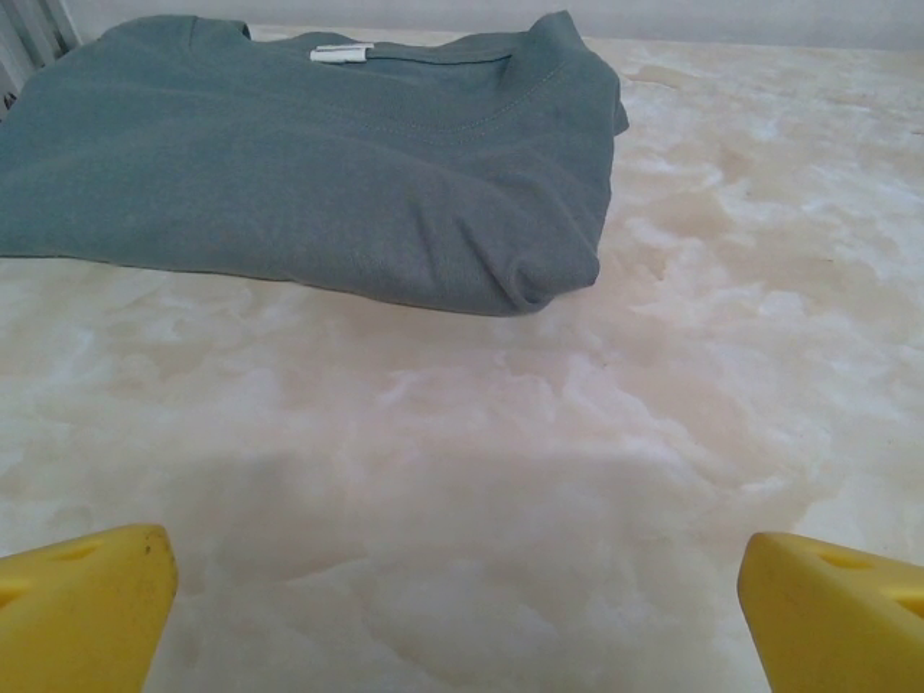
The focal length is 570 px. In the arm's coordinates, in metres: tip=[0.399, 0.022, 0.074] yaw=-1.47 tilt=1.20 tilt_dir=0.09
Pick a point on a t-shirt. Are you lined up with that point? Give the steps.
T-shirt: at (386, 172)
Where the gripper would land if lowered straight down: (444, 659)
Error right in the picture ≈ -0.025 m
Error up in the picture ≈ 0.140 m
Picture right, in the arm's axes = (cos(yaw), sin(yaw)) = (cos(-1.47), sin(-1.47)) = (0.101, -0.995)
Picture up, in the arm's axes = (-sin(yaw), cos(yaw)) = (0.995, 0.101)
Move = error right * picture right + error up * picture up = -0.025 * (0.101, -0.995) + 0.140 * (0.995, 0.101) = (0.137, 0.039) m
Goal = tip + move = (0.399, 0.022) + (0.137, 0.039) = (0.536, 0.061) m
Distance to move = sqrt(0.137^2 + 0.039^2) = 0.142 m
Lined up (within 0.02 m)? 0.142 >= 0.02, so no
